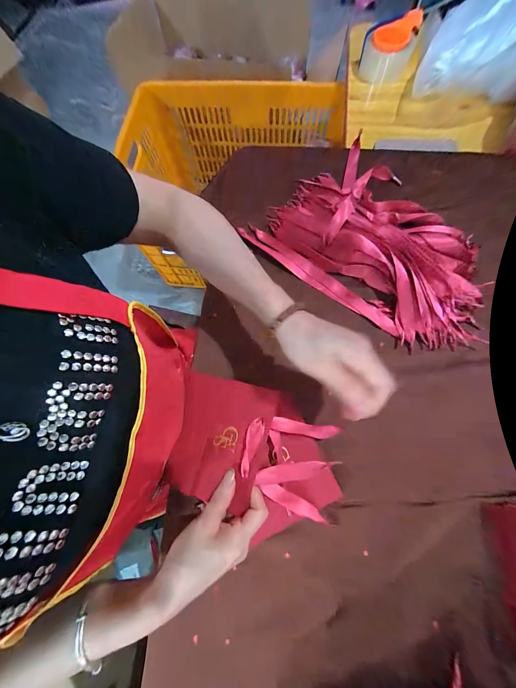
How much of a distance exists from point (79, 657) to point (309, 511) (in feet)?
0.786

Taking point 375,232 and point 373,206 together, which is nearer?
point 375,232

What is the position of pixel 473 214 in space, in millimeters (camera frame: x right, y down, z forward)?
(414, -248, 470)

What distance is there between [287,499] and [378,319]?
274 millimetres

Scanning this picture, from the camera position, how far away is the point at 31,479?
0.471ft

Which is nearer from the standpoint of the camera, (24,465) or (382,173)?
(24,465)

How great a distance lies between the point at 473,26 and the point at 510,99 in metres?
0.165

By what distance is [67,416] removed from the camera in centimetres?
15.2

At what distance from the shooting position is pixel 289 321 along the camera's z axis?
0.708 feet

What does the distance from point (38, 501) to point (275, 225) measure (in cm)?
42.4

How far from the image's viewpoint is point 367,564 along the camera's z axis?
290 mm

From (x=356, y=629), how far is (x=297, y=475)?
6.86 inches

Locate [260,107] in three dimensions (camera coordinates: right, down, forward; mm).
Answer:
(7, -753, 780)

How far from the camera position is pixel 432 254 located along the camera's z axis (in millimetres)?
346

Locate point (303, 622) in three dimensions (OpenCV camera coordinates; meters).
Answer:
(0.051, 0.312, 0.275)

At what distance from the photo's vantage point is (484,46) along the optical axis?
0.480 metres

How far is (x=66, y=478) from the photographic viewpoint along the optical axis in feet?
0.504

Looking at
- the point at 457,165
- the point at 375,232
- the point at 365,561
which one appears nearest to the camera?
the point at 365,561

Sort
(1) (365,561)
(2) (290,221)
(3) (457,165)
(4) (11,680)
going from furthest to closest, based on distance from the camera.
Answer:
(3) (457,165), (2) (290,221), (1) (365,561), (4) (11,680)

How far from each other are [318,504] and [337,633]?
0.131m

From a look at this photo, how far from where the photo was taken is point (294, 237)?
0.398m

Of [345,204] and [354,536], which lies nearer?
[354,536]

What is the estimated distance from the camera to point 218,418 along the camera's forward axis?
31.7 cm
